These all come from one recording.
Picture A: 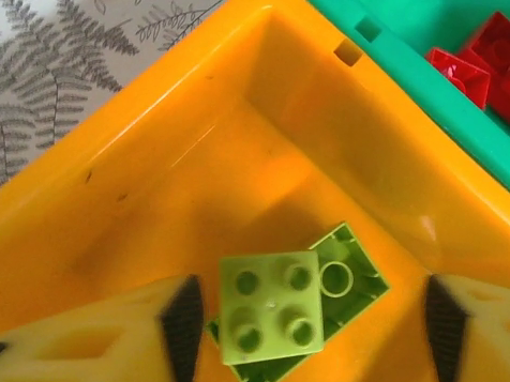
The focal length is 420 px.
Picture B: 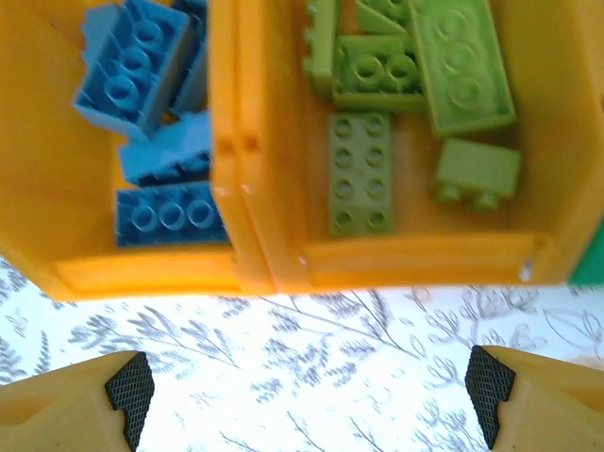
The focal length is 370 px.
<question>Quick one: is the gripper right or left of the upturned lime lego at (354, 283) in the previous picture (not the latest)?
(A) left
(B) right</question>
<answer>(A) left</answer>
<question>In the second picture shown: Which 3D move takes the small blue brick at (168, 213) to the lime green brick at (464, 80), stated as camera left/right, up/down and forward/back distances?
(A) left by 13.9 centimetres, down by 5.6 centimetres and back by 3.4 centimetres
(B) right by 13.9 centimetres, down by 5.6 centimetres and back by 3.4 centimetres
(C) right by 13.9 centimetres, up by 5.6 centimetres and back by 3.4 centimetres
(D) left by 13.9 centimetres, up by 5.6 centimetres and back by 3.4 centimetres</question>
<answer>(C) right by 13.9 centimetres, up by 5.6 centimetres and back by 3.4 centimetres</answer>
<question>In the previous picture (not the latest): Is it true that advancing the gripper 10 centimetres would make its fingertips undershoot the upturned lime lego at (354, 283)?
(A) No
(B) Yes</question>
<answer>(A) No</answer>
